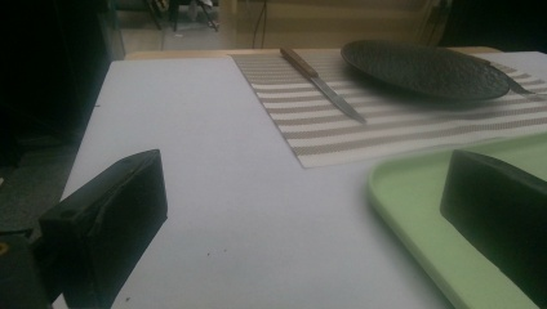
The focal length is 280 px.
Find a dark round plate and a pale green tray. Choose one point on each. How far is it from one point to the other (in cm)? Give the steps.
Dark round plate: pixel (426, 68), depth ~ 40.4 cm
Pale green tray: pixel (412, 198), depth ~ 19.0 cm
Gap in the image plane ~ 20.1 cm
Depth gap = 40.4 - 19.0 = 21.4 cm
Total distance = sqrt(gap in the image plane**2 + depth gap**2) = sqrt(20.1**2 + 21.4**2) = 29.4 cm
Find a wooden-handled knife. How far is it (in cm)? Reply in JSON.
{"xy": [323, 83], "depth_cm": 34.3}
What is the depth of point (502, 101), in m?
0.35
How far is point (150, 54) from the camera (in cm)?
42.4
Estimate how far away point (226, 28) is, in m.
1.63
